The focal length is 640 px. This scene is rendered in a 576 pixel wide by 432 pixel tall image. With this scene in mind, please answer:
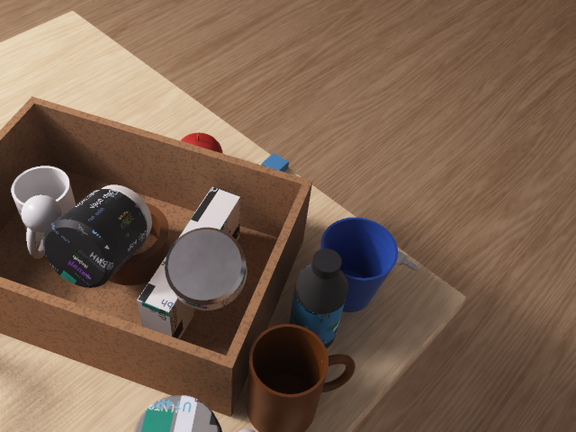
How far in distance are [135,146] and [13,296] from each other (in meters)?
0.25

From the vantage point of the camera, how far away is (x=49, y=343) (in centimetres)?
71.2

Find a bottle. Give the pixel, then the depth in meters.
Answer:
[320,295], 0.670 meters

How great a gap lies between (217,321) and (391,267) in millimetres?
217

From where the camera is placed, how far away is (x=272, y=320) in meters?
0.78

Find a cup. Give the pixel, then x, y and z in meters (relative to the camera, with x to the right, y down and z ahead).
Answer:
(361, 257), at (0.093, 0.053, 0.808)

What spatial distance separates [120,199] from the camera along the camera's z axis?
71.0 centimetres

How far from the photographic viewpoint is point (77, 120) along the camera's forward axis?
2.655 feet

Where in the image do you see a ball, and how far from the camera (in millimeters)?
(40, 212), 706 millimeters

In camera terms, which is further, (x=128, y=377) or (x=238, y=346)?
(x=128, y=377)

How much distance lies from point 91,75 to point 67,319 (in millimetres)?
523

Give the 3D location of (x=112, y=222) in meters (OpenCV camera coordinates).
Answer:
(-0.188, 0.007, 0.680)

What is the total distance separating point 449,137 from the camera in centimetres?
206.7

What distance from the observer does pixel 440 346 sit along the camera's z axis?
5.188 ft

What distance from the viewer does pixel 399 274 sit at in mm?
836

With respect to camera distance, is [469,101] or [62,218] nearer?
[62,218]

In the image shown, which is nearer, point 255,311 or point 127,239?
point 255,311

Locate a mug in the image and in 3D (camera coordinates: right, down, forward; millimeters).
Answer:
(290, 373), at (3, 179, 727)

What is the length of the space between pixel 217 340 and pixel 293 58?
1.68m

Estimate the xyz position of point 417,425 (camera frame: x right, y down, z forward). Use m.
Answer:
(0.294, 0.476, 1.450)

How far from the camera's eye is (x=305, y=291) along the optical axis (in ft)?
2.22
